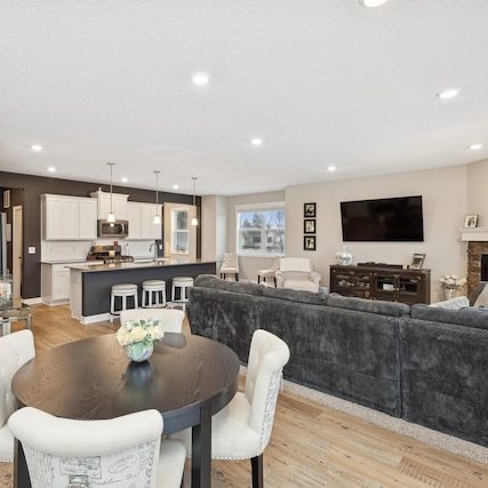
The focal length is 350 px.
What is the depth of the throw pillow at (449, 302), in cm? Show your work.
Edge pixels: (428, 306), (467, 297)
True size ≈ 33.8 cm
Size in the image = √((467 - 428)² + (306 - 297)²) = 40 px
Depth = focal length · true size / size in the image = 350 · 33.8 / 40 = 295.7 cm
